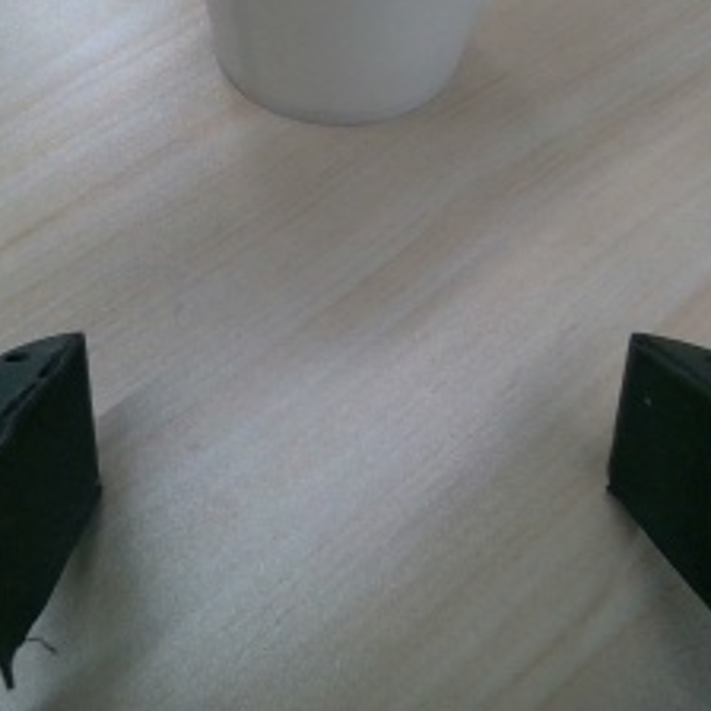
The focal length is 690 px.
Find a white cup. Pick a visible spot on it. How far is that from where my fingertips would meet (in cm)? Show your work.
Where the fingertips would meet: at (344, 376), depth ≈ 11.4 cm
White cup: at (338, 20), depth ≈ 12.4 cm
Ahead = object depth − fingertip depth = 12.4 − 11.4 = 1.0 cm
Right of the fingertips ≈ 0.0 cm
Down from the fingertips ≈ -6.3 cm
Straight-line distance = √(ahead² + right² + down²) = √(1.0² + 0.0² + (-6.3)²) = 6.4 cm
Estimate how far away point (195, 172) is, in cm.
14.2
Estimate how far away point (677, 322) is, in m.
0.126
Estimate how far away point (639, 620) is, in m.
0.101
